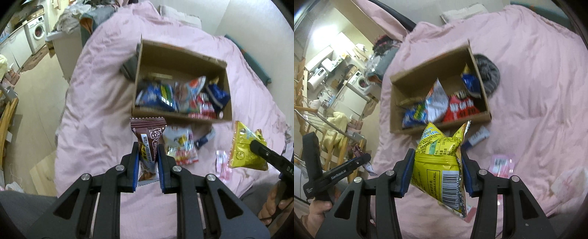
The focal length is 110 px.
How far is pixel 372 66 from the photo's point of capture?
791mm

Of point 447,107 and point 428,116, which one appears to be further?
point 447,107

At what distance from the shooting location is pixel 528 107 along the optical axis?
0.742ft

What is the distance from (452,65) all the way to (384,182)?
33.2 cm

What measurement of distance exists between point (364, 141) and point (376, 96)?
95.4 cm

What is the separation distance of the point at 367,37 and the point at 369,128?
5.127 feet

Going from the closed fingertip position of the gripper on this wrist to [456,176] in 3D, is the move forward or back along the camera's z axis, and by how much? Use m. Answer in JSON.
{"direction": "back", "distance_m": 0.046}

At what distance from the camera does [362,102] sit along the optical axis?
2325 mm

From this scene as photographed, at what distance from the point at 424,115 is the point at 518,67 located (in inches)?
14.43

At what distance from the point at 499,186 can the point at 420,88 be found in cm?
41.6

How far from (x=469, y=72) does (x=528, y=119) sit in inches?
7.67

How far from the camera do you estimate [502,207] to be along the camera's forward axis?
153mm

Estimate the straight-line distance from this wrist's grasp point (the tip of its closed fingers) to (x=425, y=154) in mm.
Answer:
33

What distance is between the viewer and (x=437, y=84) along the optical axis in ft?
0.907

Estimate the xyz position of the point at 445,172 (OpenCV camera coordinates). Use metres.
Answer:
(0.008, 0.040, 0.086)

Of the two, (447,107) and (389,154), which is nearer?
(447,107)

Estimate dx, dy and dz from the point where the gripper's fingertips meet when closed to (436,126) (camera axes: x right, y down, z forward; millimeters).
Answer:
(-1, -28, 123)

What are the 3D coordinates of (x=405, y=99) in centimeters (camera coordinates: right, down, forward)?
(-11.7, -8.8, 41.3)

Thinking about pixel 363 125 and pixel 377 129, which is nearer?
pixel 377 129

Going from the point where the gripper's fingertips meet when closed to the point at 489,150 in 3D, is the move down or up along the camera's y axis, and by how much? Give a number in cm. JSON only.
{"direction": "down", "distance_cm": 2.9}

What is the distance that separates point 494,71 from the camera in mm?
300

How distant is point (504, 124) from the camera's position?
0.247 m

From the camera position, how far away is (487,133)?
0.256m

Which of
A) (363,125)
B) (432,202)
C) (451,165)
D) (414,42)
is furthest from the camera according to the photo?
(363,125)

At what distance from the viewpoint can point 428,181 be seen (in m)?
0.092

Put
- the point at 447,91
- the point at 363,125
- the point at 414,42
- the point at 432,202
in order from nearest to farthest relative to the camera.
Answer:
the point at 432,202
the point at 447,91
the point at 414,42
the point at 363,125

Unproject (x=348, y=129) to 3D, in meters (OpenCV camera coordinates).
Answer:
(-1.736, 0.138, 1.757)
